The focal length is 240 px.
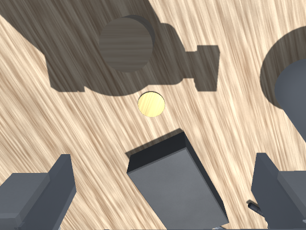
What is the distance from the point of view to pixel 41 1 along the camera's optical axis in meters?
0.19

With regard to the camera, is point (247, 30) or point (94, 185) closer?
point (247, 30)

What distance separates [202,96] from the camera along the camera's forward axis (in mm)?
215

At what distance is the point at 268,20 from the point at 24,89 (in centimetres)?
21.6

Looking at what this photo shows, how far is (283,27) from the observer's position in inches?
7.35

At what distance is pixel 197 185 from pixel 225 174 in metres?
0.05

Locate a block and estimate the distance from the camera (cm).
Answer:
(177, 185), 22.0 cm

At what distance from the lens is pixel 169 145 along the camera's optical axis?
0.22 meters

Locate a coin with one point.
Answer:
(151, 103)

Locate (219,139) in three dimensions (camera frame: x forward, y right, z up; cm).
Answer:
(23.2, 6.5, -2.3)

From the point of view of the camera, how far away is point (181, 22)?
189 millimetres

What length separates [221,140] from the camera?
233 mm

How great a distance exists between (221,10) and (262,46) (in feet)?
0.15

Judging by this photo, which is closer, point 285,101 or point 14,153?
point 285,101

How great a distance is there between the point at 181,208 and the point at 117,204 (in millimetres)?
79

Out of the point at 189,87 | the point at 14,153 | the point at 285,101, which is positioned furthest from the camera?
the point at 14,153

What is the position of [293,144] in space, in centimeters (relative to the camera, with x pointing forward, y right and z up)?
(23.1, 13.9, -2.9)

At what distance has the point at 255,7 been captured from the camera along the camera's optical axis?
0.596 feet

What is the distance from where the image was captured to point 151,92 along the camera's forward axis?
8.39 inches
